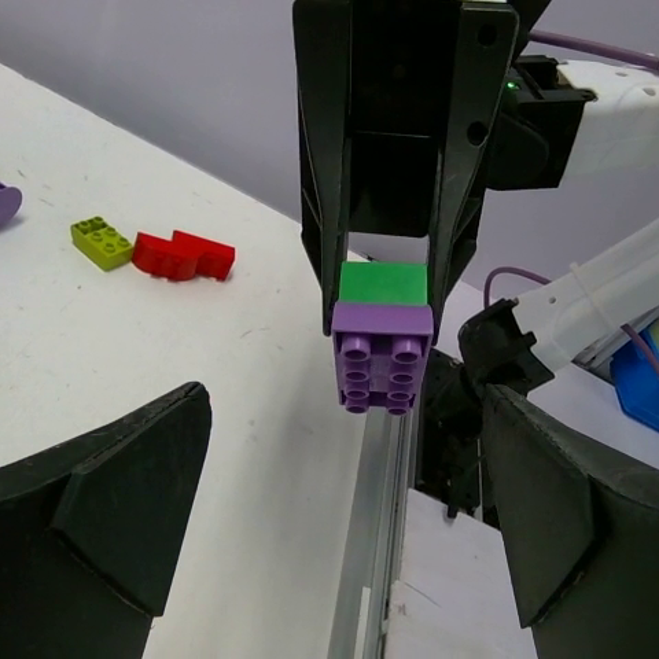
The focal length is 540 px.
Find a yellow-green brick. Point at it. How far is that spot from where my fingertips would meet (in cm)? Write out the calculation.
Where the fingertips would meet: pixel (343, 395), depth: about 14.9 cm
Yellow-green brick: pixel (96, 239), depth: about 49.0 cm
Ahead = object depth - fingertip depth = 49.0 - 14.9 = 34.1 cm
Right of the fingertips: about -23.8 cm
Down from the fingertips: about -10.4 cm
Distance = sqrt(ahead^2 + right^2 + down^2) = sqrt(34.1^2 + (-23.8)^2 + (-10.4)^2) = 42.9 cm
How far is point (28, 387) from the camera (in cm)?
39.0
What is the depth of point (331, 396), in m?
0.54
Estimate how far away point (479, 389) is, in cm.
50.6
